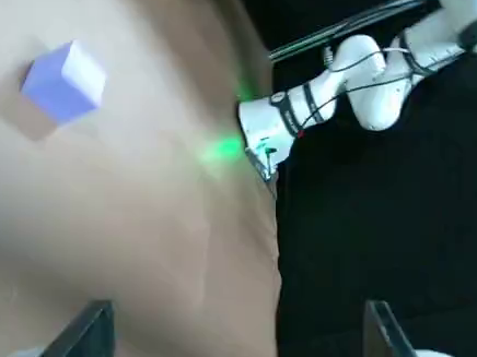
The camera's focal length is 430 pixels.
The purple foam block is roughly 83 millimeters across.
